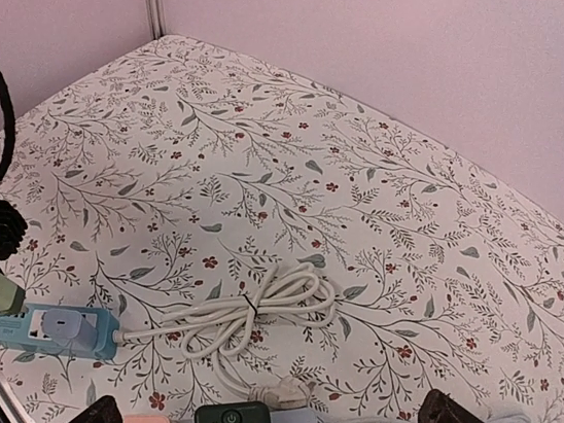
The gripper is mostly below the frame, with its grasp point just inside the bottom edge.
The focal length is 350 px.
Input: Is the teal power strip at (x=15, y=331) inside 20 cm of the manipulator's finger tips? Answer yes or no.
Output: no
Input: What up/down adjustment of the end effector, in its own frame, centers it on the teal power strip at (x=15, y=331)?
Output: down: 13.6 cm
